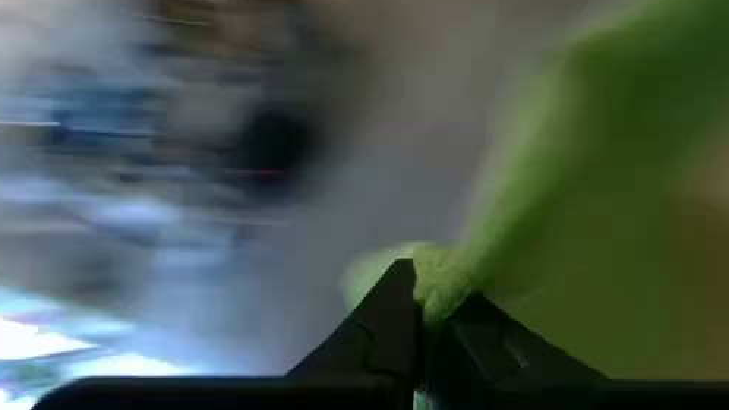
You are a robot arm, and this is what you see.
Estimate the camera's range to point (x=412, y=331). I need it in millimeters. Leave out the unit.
72

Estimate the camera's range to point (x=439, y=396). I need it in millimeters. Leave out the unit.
84

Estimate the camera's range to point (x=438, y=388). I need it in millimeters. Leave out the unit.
85

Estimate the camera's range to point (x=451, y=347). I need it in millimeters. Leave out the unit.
75

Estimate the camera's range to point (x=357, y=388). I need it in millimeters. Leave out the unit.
36

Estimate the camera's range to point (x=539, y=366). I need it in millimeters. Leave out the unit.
61

